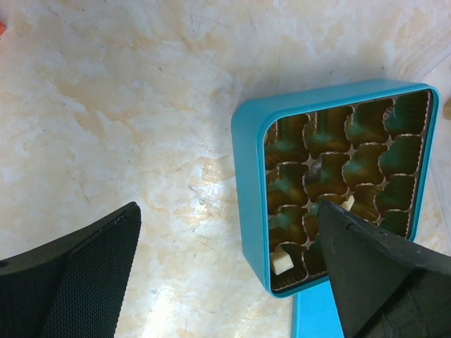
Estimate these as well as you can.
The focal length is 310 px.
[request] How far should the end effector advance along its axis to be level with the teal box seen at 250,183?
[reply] approx. 7.7 cm
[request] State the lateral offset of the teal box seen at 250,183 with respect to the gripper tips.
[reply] right: 1.8 cm
